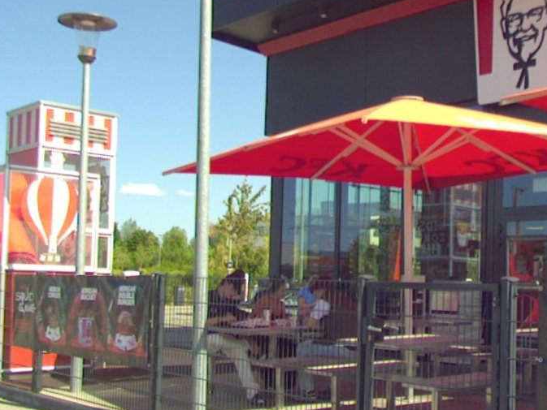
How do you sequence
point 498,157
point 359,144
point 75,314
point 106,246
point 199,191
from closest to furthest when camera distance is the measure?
point 199,191
point 75,314
point 359,144
point 498,157
point 106,246

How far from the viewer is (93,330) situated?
7.60 meters

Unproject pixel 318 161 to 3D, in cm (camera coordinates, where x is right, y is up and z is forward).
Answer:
(55, 51, 976)

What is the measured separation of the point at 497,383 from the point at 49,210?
6.00 m

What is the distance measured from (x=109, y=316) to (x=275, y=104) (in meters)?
9.38

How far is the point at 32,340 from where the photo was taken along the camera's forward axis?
8576 millimetres

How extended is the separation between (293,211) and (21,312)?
66035mm

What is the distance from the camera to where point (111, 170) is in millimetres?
12811

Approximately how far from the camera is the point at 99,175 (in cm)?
1316

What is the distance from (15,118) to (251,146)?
6425mm

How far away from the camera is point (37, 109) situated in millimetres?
12067

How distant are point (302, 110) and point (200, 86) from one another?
29.5 feet

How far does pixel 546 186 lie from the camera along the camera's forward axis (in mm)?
11981

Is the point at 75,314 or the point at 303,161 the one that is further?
the point at 303,161

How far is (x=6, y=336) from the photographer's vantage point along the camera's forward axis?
9.76 meters

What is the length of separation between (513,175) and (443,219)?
8.98m

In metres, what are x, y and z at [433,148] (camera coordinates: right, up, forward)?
(1.65, 0.56, 8.24)

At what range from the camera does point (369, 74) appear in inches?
576

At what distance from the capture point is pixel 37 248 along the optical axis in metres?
11.9

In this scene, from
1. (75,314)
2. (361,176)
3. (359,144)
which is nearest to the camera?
(75,314)

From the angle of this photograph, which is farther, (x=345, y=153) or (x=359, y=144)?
(x=345, y=153)

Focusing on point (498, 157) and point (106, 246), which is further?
point (106, 246)

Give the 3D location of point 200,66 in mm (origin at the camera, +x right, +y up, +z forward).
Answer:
(-620, 1156, 7079)
